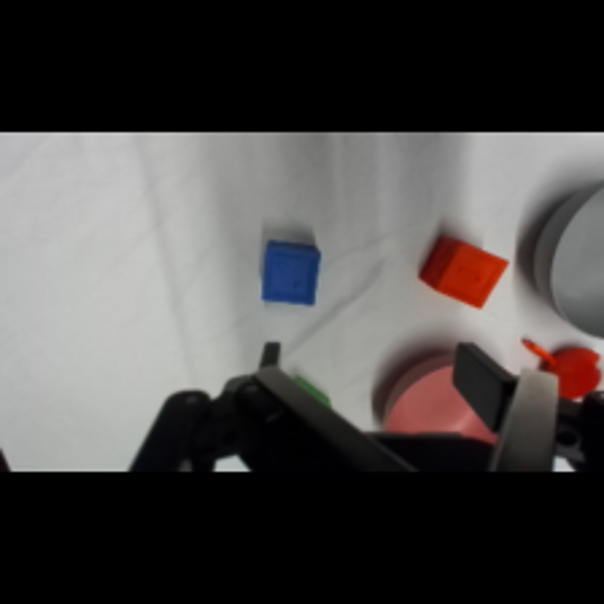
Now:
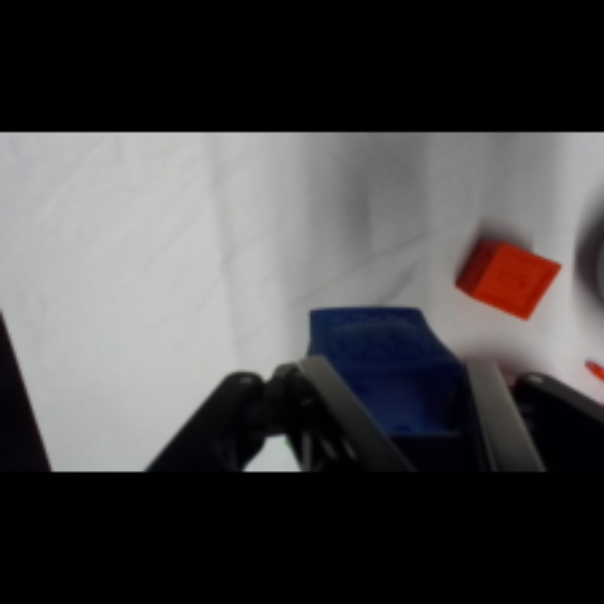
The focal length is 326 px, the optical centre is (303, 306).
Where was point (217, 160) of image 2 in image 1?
[185, 157]
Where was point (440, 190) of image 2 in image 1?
[406, 191]
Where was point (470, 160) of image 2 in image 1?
[431, 164]
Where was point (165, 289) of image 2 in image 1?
[134, 292]
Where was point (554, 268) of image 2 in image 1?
[503, 264]
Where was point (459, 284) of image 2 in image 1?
[424, 278]
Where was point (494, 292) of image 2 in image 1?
[455, 286]
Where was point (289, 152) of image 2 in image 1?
[262, 151]
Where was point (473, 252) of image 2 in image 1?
[434, 248]
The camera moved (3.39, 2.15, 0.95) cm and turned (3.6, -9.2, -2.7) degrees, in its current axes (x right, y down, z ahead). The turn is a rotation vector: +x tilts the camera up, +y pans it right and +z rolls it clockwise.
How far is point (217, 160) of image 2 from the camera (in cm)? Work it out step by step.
Same point in image 1: (185, 157)
Lens distortion: small
Corrected for the turn = (185, 157) rotated by (-3.6, 9.2, 2.7) degrees = (250, 183)
Shift in x = 250 - 217 = 33 px
Pixels from centre = 250 - 303 = -53 px
Depth = (focal length × move right - pixels from centre × move ahead) / shift = (326 × 3.39 - (-53) × 0.95) / 33 = (1105.14 - (-50.35)) / 33 = 1155.49 / 33 = 35.0 cm
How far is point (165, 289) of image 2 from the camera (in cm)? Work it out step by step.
Same point in image 1: (134, 292)
Lens distortion: small
Corrected for the turn = (134, 292) rotated by (-3.6, 9.2, 2.7) degrees = (196, 307)
Shift in x = 196 - 165 = 31 px
Pixels from centre = 196 - 303 = -107 px
Depth = (focal length × move right - pixels from centre × move ahead) / shift = (326 × 3.39 - (-107) × 0.95) / 31 = (1105.14 - (-101.65)) / 31 = 1206.79 / 31 = 38.9 cm
